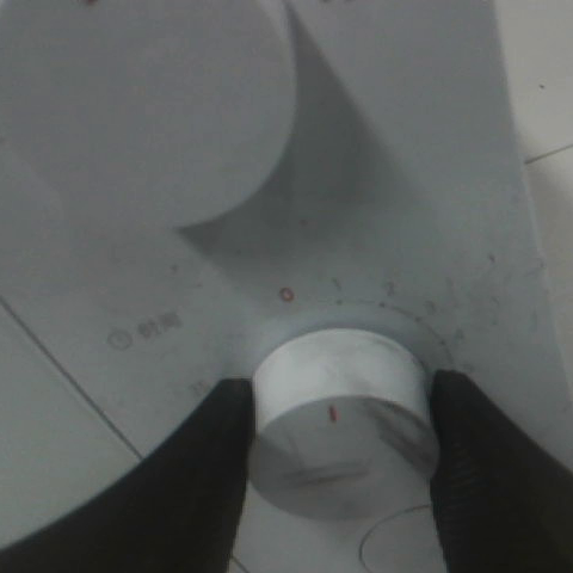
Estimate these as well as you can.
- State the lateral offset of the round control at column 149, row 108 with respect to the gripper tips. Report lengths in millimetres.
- For the round control at column 149, row 108: 24 mm to the left.
